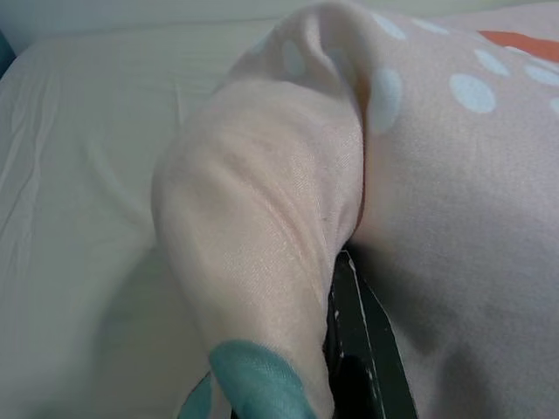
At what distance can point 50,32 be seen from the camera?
2.808 ft

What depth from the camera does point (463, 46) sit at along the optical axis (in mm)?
112

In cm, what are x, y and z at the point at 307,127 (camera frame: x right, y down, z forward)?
(0.7, -2.0, 9.0)

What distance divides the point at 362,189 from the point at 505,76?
61 millimetres

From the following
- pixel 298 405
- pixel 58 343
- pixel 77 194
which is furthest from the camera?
pixel 77 194

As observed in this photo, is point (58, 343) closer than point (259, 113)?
No

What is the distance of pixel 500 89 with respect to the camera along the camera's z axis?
10.1 centimetres

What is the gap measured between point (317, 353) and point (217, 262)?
0.024 m

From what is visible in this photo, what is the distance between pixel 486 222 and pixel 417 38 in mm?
60

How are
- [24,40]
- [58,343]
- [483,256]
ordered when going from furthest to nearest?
[24,40], [58,343], [483,256]

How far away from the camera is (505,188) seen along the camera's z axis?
8.1 cm

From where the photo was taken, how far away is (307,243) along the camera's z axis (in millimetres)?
73

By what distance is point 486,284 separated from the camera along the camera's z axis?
0.078m

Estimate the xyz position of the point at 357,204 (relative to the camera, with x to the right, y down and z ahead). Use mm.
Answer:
(19, -1, 91)

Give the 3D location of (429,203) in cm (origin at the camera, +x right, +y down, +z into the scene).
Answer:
(3.5, -0.1, 8.4)

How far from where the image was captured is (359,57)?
0.098m

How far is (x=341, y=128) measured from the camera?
9.2cm

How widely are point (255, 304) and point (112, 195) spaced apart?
1.480 feet

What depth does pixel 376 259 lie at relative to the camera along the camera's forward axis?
0.295 ft

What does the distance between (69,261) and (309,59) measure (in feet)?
1.255

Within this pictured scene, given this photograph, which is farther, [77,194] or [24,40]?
[24,40]

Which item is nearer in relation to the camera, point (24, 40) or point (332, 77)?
point (332, 77)

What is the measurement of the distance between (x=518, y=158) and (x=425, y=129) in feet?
0.074
